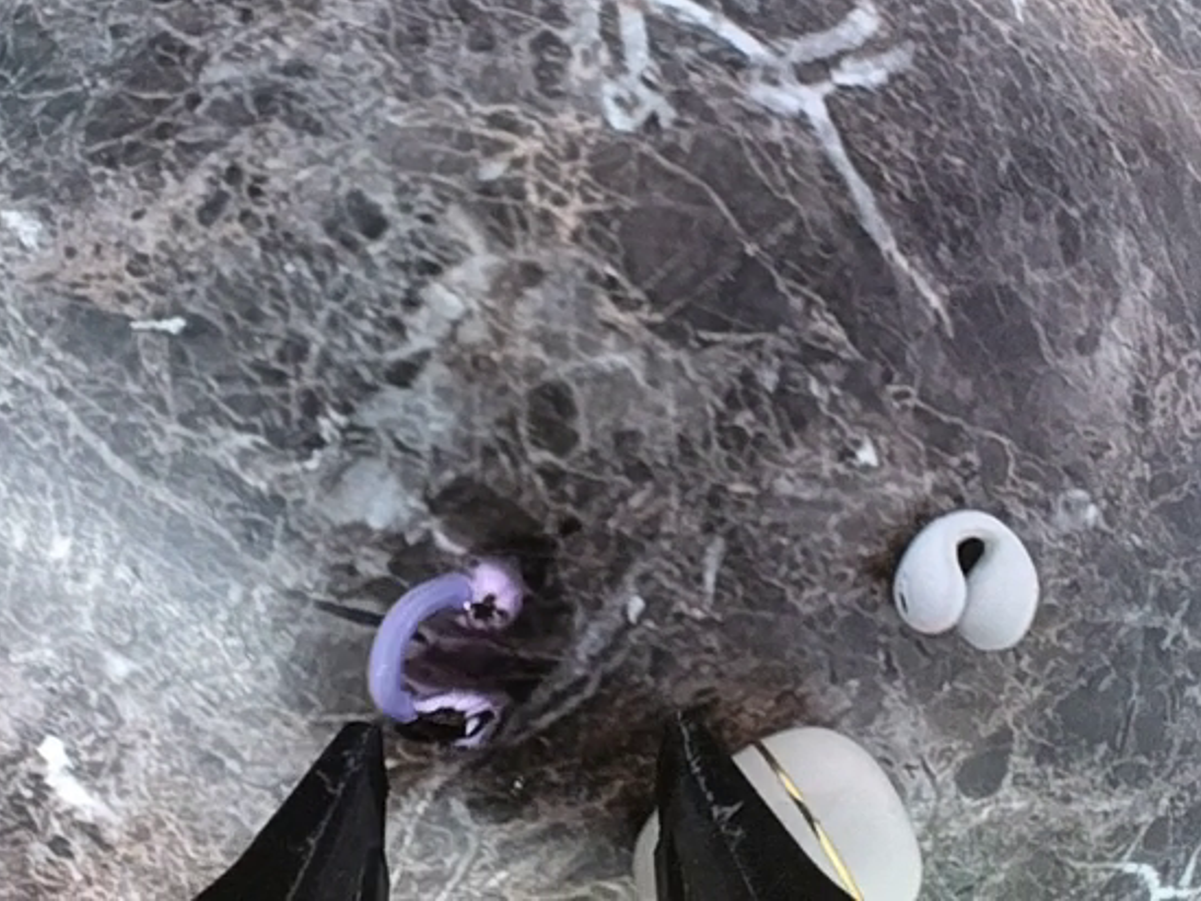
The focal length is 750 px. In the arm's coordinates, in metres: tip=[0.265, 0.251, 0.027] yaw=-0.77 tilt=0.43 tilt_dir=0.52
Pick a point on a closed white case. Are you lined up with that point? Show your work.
Closed white case: at (825, 814)
Spot straight below the gripper: (510, 710)
Offset right in the image ≈ 0.045 m
Offset up in the image ≈ -0.015 m
Image right, in the arm's axes = (cos(yaw), sin(yaw)) = (cos(-0.77), sin(-0.77)) = (0.718, -0.696)
Image up, in the arm's axes = (-sin(yaw), cos(yaw)) = (0.696, 0.718)
Move = offset right * image right + offset up * image up = 0.045 * (0.718, -0.696) + (-0.015) * (0.696, 0.718) = (0.022, -0.042) m
New position = tip + move = (0.265, 0.251) + (0.022, -0.042) = (0.287, 0.209) m
Length of the move = sqrt(0.022^2 + (-0.042)^2) = 0.047 m
Lined up (within 0.02 m)? 0.047 >= 0.02, so no
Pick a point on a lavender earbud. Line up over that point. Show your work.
Lavender earbud: at (390, 657)
Spot straight below the gripper: (510, 710)
Offset right in the image ≈ -0.018 m
Offset up in the image ≈ 0.010 m
Image right, in the arm's axes = (cos(yaw), sin(yaw)) = (cos(-0.77), sin(-0.77)) = (0.718, -0.696)
Image up, in the arm's axes = (-sin(yaw), cos(yaw)) = (0.696, 0.718)
Move = offset right * image right + offset up * image up = -0.018 * (0.718, -0.696) + 0.010 * (0.696, 0.718) = (-0.006, 0.020) m
New position = tip + move = (0.265, 0.251) + (-0.006, 0.020) = (0.259, 0.271) m
Length of the move = sqrt((-0.006)^2 + 0.020^2) = 0.021 m
Lined up already (within 0.02 m)? 0.021 >= 0.02, so no
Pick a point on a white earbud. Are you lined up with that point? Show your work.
White earbud: at (968, 580)
Spot straight below the gripper: (510, 710)
Offset right in the image ≈ 0.079 m
Offset up in the image ≈ 0.015 m
Image right, in the arm's axes = (cos(yaw), sin(yaw)) = (cos(-0.77), sin(-0.77)) = (0.718, -0.696)
Image up, in the arm's axes = (-sin(yaw), cos(yaw)) = (0.696, 0.718)
Move = offset right * image right + offset up * image up = 0.079 * (0.718, -0.696) + 0.015 * (0.696, 0.718) = (0.067, -0.044) m
New position = tip + move = (0.265, 0.251) + (0.067, -0.044) = (0.332, 0.207) m
Length of the move = sqrt(0.067^2 + (-0.044)^2) = 0.080 m
Lined up (within 0.02 m)? 0.080 >= 0.02, so no
